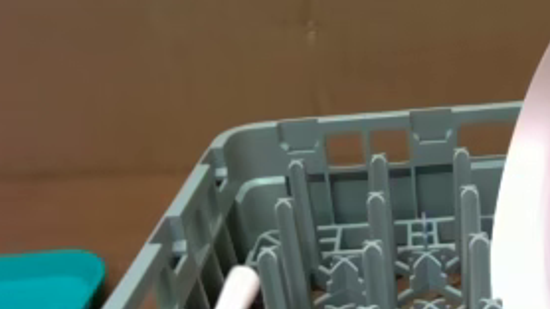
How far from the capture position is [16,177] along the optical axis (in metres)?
0.749

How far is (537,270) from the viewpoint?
1.079ft

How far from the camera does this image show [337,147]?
469 mm

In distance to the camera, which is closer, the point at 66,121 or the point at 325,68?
the point at 325,68

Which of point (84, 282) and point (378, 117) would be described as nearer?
point (378, 117)

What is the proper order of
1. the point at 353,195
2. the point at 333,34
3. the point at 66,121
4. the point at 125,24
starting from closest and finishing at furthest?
the point at 353,195, the point at 333,34, the point at 125,24, the point at 66,121

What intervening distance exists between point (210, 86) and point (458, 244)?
311 millimetres

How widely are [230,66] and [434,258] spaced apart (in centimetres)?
30.9

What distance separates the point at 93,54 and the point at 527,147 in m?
0.452

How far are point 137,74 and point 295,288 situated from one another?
13.42 inches

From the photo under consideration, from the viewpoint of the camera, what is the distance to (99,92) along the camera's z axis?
0.681 m

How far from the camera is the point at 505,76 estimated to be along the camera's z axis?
22.27 inches

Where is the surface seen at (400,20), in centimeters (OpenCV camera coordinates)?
(11.4, -12.0, 57.3)

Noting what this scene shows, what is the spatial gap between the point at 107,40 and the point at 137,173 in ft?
0.457

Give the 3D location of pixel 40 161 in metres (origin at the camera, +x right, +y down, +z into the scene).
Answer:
(-0.242, 0.009, 0.734)

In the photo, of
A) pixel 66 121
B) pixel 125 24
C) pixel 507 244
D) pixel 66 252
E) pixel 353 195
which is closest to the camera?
pixel 507 244

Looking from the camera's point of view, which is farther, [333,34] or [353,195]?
[333,34]

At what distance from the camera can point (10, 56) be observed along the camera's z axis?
2.270ft

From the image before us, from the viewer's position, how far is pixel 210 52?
2.077ft

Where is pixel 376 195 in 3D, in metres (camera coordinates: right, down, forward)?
(0.064, 0.025, 0.394)

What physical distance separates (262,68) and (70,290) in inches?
10.23

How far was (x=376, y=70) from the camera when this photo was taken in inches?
23.44

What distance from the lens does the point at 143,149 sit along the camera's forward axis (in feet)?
2.279
